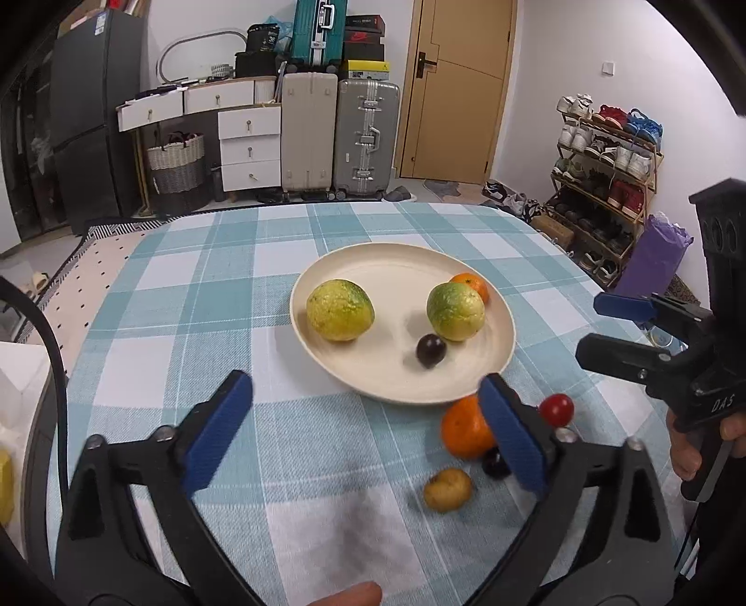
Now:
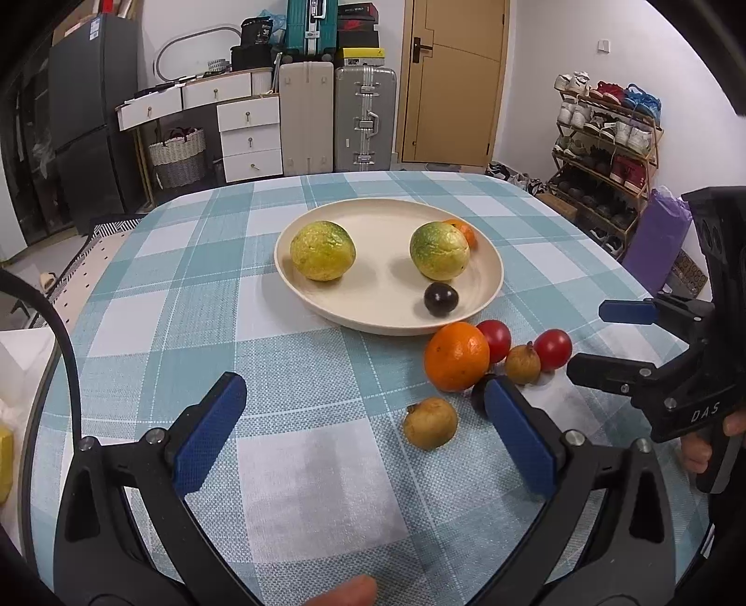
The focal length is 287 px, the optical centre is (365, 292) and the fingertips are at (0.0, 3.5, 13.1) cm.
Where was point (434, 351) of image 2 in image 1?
[453, 425]
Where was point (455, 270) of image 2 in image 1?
[471, 333]
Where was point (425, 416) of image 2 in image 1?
[445, 487]
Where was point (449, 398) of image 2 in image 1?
[464, 465]
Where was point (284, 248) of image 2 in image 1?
[299, 301]
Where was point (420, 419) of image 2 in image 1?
[440, 490]
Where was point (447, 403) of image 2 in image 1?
[464, 473]
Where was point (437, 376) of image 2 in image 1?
[455, 448]
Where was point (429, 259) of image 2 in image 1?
[446, 323]
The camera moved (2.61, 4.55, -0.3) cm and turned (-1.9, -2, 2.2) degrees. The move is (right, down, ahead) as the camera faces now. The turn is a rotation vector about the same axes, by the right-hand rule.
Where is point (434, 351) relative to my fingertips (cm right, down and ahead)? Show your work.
Match in image 1: (453, 425)
Lens distortion: too large to triangulate
Depth ≈ 18.7 cm
Right of the camera ≈ 4.7 cm
Down from the camera ≈ 4.0 cm
From the fingertips = (right, down, depth) - fingertips = (4.7, 4.0, 18.7) - (0.0, 3.5, 13.1) = (4.7, 0.5, 5.6) cm
Between the fingers? no
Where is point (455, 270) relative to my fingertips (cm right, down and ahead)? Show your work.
Match in image 1: (471, 333)
Lens distortion: too large to triangulate
Depth ≈ 25.7 cm
Right of the camera ≈ 8.4 cm
Down from the camera ≈ -2.1 cm
From the fingertips = (right, down, depth) - fingertips = (8.4, -2.1, 25.7) - (0.0, 3.5, 13.1) = (8.4, -5.6, 12.6) cm
Between the fingers? no
